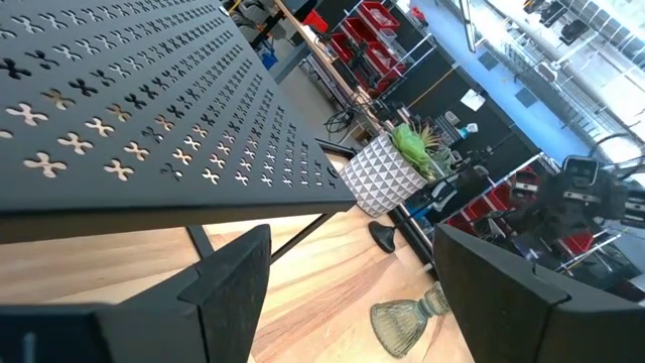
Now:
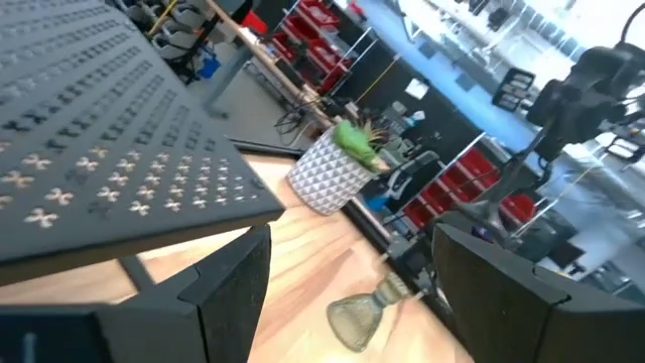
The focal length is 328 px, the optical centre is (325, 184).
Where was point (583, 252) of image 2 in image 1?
[644, 296]
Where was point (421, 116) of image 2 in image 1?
[474, 129]
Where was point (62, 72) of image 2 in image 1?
[176, 46]
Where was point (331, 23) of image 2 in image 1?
[390, 26]
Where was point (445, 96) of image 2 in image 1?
[503, 110]
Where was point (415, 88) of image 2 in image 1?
[471, 99]
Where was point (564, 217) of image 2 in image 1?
[625, 255]
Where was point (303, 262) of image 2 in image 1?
[350, 260]
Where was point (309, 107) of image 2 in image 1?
[361, 108]
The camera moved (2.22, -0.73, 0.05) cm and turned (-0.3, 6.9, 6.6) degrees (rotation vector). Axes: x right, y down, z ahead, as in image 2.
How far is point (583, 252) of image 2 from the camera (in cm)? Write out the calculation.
Match in image 1: (644, 296)
Lens distortion: small
Without the rotation = (644, 296) rotated by (0.3, -6.9, -6.6) degrees = (584, 252)
Parallax in x = 584 − 583 = 1 px, too small to triangulate
Estimated depth ≈ 367.2 cm
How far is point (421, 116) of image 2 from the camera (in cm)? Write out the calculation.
Match in image 1: (474, 129)
Lens distortion: small
Without the rotation = (474, 129) rotated by (0.3, -6.9, -6.6) degrees = (422, 116)
Parallax in x = 422 − 421 = 1 px, too small to triangulate
Estimated depth ≈ 459.1 cm
